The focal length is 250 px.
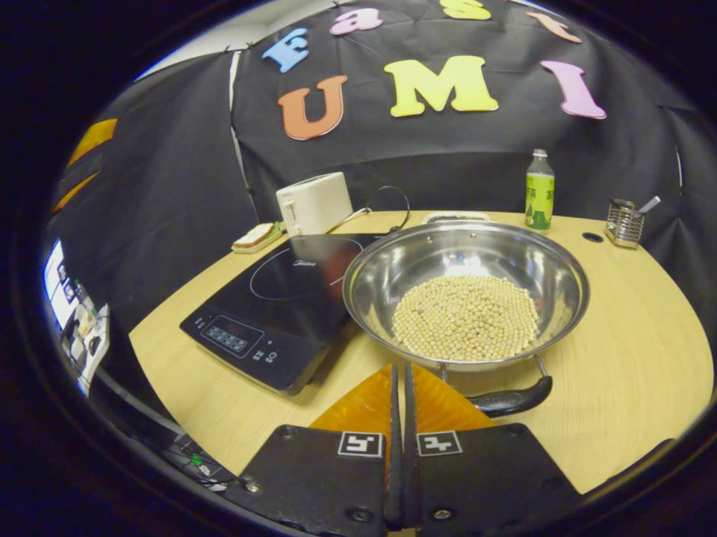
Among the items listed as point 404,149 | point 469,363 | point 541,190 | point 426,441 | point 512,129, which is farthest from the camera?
point 404,149

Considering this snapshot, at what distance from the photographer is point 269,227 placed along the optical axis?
69.4 cm

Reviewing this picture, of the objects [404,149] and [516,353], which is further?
[404,149]

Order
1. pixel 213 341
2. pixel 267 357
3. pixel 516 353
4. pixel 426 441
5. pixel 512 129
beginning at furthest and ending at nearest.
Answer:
pixel 512 129 > pixel 213 341 > pixel 267 357 > pixel 516 353 > pixel 426 441

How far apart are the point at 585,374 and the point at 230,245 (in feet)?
4.15

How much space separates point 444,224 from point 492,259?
0.312 ft

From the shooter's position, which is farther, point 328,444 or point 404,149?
point 404,149

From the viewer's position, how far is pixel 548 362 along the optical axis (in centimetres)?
17.2

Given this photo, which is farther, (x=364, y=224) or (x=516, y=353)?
(x=364, y=224)

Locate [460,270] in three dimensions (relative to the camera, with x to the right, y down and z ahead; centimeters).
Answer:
(15.0, 0.3, 33.2)

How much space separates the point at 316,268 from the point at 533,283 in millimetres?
318

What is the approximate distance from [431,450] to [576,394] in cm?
20.1

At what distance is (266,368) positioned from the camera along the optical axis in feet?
0.67

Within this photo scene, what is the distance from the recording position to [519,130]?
50.1 cm

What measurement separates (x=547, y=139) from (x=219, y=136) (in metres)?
1.24

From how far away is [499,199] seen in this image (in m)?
0.65

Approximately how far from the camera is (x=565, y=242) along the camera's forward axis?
36.4 cm

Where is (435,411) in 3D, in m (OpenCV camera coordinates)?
(0.032, 0.075, 0.088)

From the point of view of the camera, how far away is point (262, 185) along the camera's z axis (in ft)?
3.09

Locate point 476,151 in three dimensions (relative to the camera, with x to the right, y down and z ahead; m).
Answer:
(0.352, -0.430, 0.609)

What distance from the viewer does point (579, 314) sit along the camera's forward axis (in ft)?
0.44

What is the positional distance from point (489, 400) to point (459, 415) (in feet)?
0.16

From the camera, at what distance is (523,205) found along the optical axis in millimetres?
624
